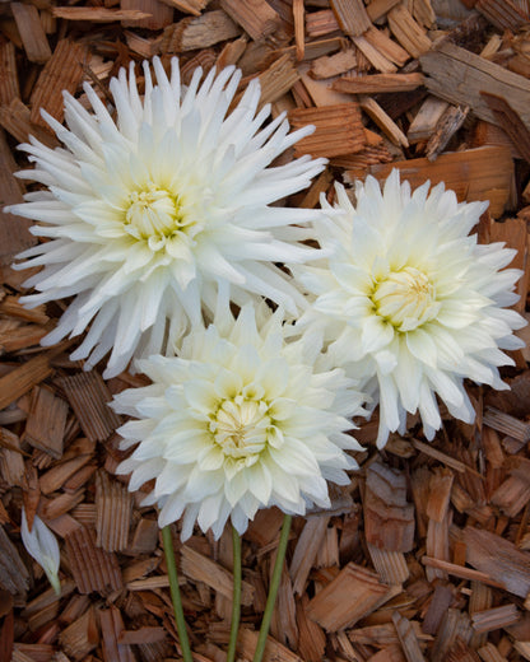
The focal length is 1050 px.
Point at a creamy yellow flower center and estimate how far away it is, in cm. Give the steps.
Pixel: (405, 298)
Endpoints: (375, 287), (437, 311)
Apparent size = √((437 - 375)² + (311 - 287)²) = 66 px
Physical size ≈ 3.1 cm
Depth = focal length · physical size / apparent size = 1050 · 3.1 / 66 = 49.3 cm
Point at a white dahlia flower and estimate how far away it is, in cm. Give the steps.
Pixel: (162, 211)
Endpoints: (45, 339), (269, 110)
Apparent size = √((269 - 45)² + (339 - 110)²) = 320 px
Physical size ≈ 14.8 cm
Depth = focal length · physical size / apparent size = 1050 · 14.8 / 320 = 48.6 cm
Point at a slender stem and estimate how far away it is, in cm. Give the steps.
Pixel: (176, 593)
Endpoints: (164, 526), (187, 661)
Apparent size = √((187 - 164)² + (661 - 526)²) = 137 px
Physical size ≈ 7.2 cm
Depth = focal length · physical size / apparent size = 1050 · 7.2 / 137 = 55.2 cm
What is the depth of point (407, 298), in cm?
48.3
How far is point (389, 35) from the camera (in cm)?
57.6
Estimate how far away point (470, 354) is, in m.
0.503
